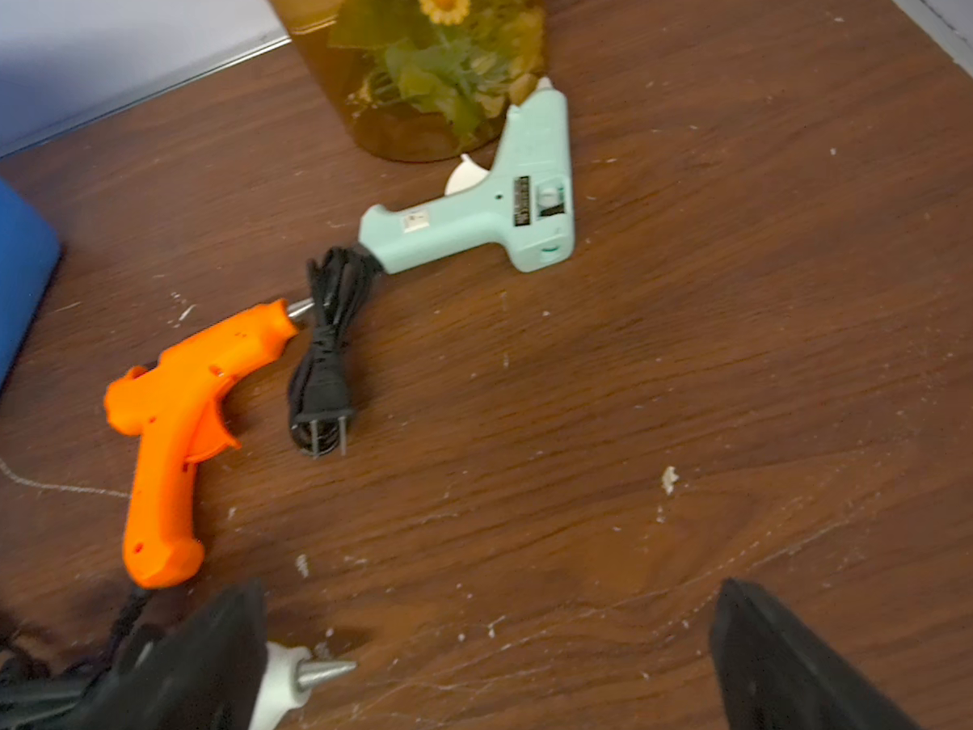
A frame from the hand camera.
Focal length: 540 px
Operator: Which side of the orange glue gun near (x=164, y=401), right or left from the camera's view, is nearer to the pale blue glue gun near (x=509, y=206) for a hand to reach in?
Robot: Right.
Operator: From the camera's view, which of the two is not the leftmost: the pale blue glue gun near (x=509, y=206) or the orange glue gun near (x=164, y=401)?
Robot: The pale blue glue gun.
